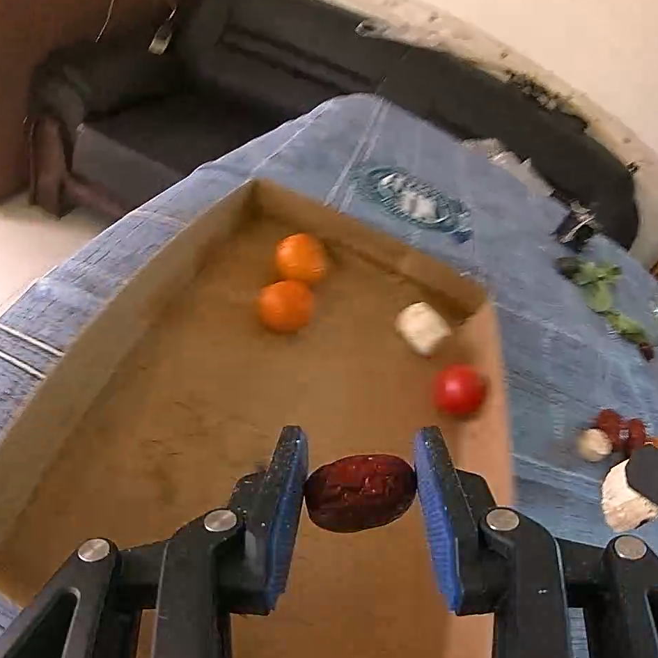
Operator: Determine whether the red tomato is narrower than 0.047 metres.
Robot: Yes
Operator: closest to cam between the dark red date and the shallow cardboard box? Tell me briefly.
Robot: The dark red date is nearer.
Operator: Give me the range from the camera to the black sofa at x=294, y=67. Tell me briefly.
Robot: 1.259 metres or so.
